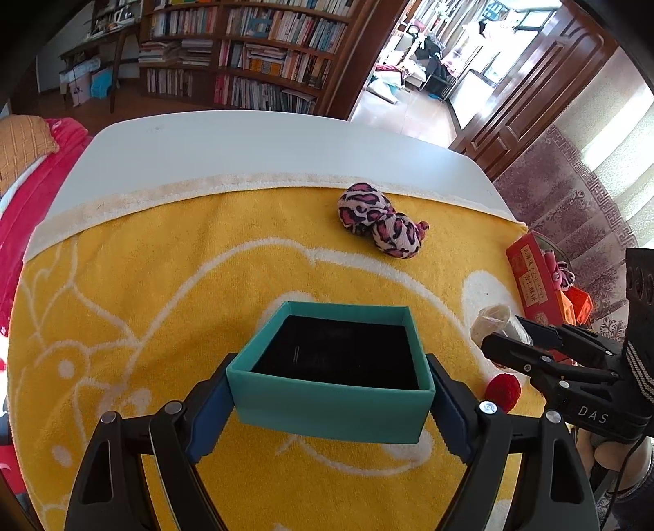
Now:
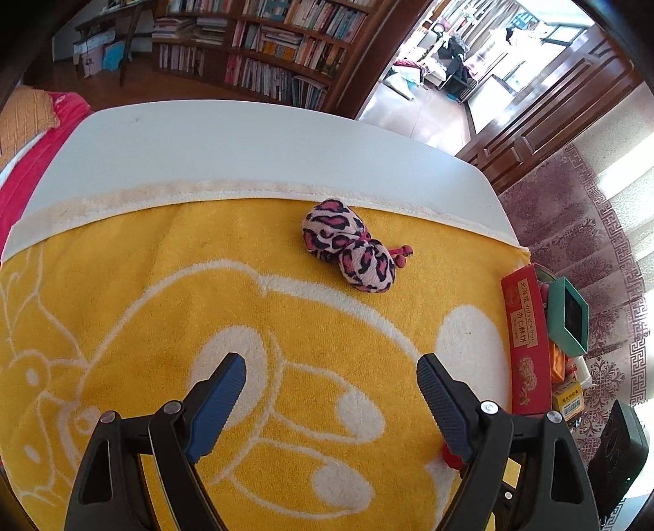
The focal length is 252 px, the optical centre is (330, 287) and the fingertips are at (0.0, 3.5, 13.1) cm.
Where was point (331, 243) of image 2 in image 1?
[367, 216]
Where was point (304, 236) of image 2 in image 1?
[341, 214]
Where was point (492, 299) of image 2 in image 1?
[500, 267]
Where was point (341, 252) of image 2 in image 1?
[375, 223]
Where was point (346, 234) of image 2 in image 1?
[377, 208]
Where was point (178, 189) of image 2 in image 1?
[220, 181]
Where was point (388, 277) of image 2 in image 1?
[416, 242]
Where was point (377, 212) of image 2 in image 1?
[393, 196]
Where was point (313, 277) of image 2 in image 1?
[352, 249]
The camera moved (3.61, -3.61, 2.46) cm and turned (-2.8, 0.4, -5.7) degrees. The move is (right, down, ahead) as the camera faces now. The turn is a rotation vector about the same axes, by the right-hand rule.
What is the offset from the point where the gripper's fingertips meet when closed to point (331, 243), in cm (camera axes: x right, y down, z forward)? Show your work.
In image 1: (367, 216)
Lens distortion: small
Corrected for the turn = (367, 216) rotated by (2.8, -0.4, 5.7) degrees = (373, 207)
Parallax in x = 373 - 331 = 42 px
Pixels from centre = 373 - 330 = 43 px
Depth = (focal length * move right - pixels from centre * move ahead) / parallax = (252 * 3.61 - 43 * 2.46) / 42 = (909.72 - 105.78) / 42 = 803.94 / 42 = 19.1 cm
Right of the camera = (x - centre x) * depth / focal length = (331 - 330) * 19.1 / 252 = 0.1 cm
Down from the camera = (y - centre y) * depth / focal length = (243 - 287) * 19.1 / 252 = -3.3 cm
From the fingertips = (right, down, depth) - fingertips = (0.1, -3.3, 19.1) - (0.0, 3.5, 13.1) = (0.1, -6.8, 6.0) cm
Between the fingers? no
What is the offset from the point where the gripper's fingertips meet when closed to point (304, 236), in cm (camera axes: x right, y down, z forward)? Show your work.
In image 1: (341, 214)
Lens distortion: small
Corrected for the turn = (341, 214) rotated by (2.8, -0.4, 5.7) degrees = (347, 202)
Parallax in x = 347 - 304 = 43 px
Pixels from centre = 347 - 330 = 17 px
Depth = (focal length * move right - pixels from centre * move ahead) / parallax = (252 * 3.61 - 17 * 2.46) / 43 = (909.72 - 41.82) / 43 = 867.9 / 43 = 20.2 cm
Right of the camera = (x - centre x) * depth / focal length = (304 - 330) * 20.2 / 252 = -2.1 cm
Down from the camera = (y - centre y) * depth / focal length = (236 - 287) * 20.2 / 252 = -4.1 cm
From the fingertips = (right, down, depth) - fingertips = (-2.1, -4.1, 20.2) - (0.0, 3.5, 13.1) = (-2.1, -7.6, 7.1) cm
Between the fingers? no
